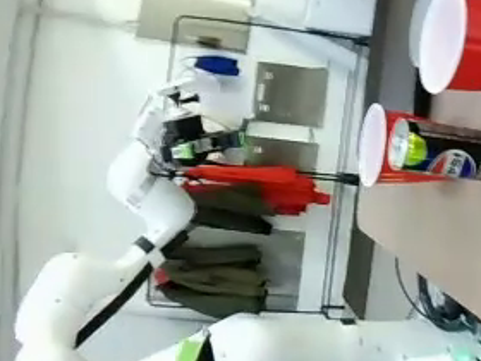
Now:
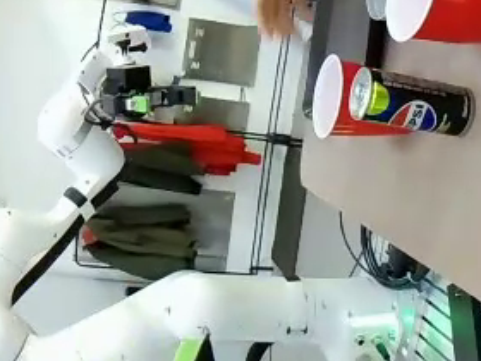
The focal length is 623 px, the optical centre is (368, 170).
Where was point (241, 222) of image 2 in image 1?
[312, 261]
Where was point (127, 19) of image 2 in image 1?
[197, 64]
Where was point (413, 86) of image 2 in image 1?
[451, 135]
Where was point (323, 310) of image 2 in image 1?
[378, 353]
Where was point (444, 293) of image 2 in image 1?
out of view
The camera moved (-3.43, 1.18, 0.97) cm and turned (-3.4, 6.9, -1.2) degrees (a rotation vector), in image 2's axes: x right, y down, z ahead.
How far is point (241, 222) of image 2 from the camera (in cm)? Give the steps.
In image 1: (312, 261)
Lens distortion: small
Corrected for the turn = (312, 261) rotated by (3.4, -6.9, 1.2) degrees = (234, 223)
Shift in x = 234 − 241 = -7 px, too small to triangulate
Depth ≈ 442.8 cm
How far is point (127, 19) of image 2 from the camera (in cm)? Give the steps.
In image 1: (197, 64)
Lens distortion: too large to triangulate
Depth ≈ 369.9 cm
